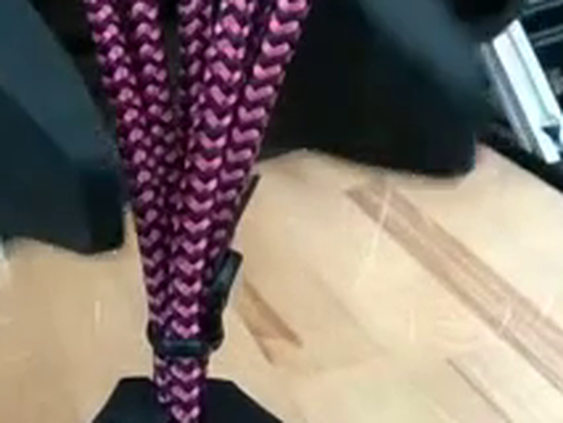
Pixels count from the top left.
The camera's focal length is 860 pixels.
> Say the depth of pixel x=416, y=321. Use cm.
40.8
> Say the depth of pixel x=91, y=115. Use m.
0.084
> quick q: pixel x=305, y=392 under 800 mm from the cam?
yes
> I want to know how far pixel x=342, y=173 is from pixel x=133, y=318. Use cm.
17.3
